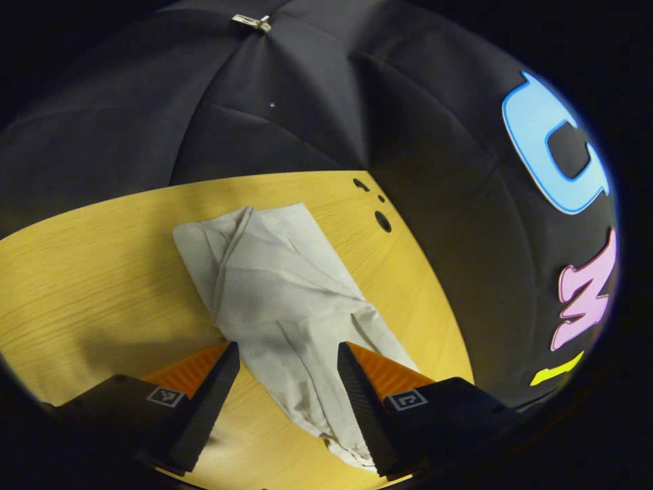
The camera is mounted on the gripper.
The camera depth at pixel (348, 175) is 45.0 centimetres.
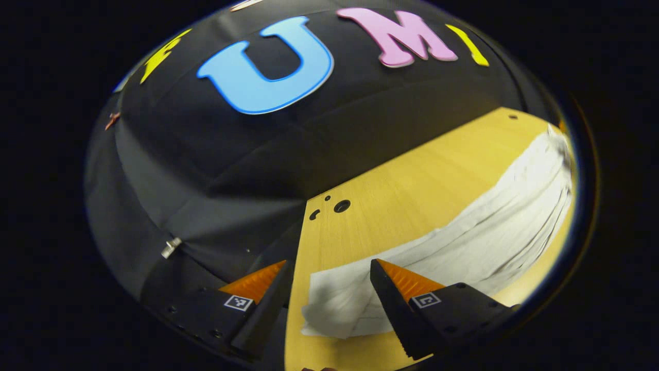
The camera depth at pixel (335, 218) is 43.7 centimetres.
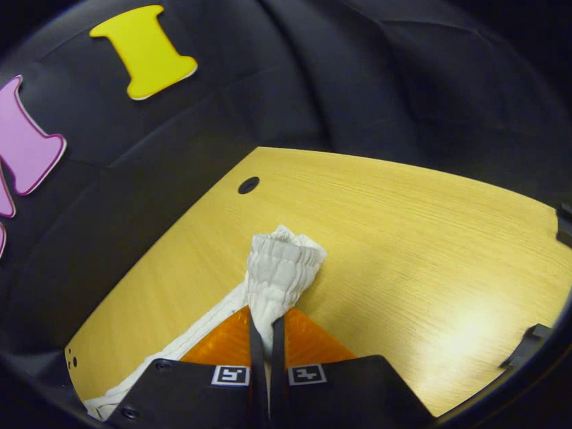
The camera depth at pixel (385, 144) is 55.9 centimetres.
